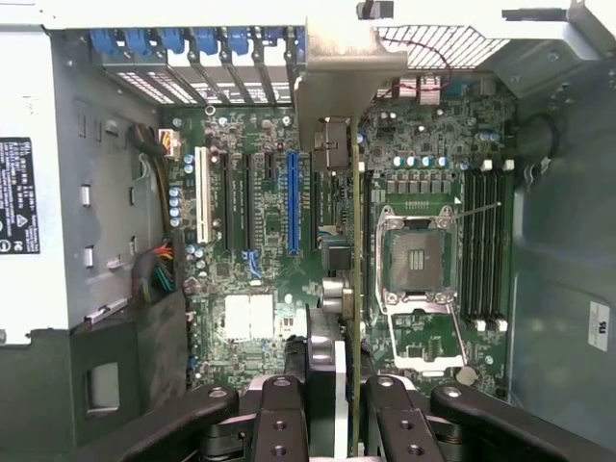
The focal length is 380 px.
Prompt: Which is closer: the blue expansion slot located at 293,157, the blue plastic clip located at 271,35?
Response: The blue plastic clip.

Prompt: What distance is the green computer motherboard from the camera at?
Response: Around 353 mm.

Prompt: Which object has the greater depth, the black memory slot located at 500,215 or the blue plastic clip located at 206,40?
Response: The black memory slot.

